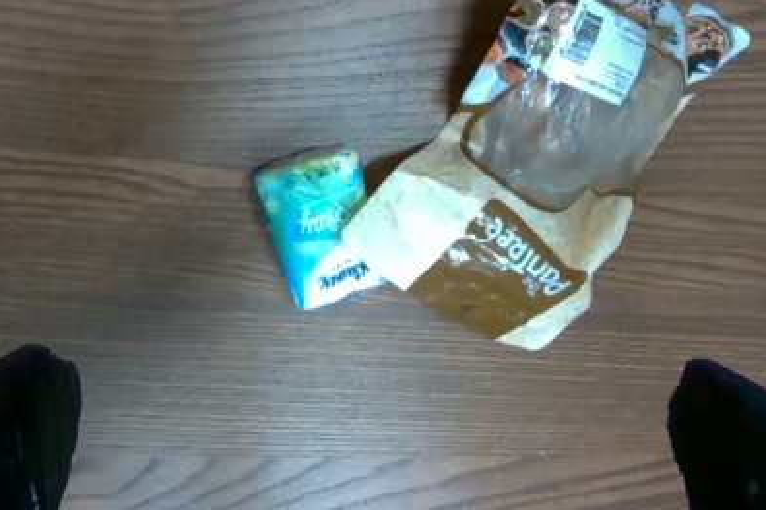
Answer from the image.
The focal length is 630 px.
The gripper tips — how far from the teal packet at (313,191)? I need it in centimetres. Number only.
21.7
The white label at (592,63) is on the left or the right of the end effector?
right
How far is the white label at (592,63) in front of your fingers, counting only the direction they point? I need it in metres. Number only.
0.216
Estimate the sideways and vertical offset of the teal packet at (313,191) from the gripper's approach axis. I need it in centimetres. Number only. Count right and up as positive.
(-2.8, -7.6)
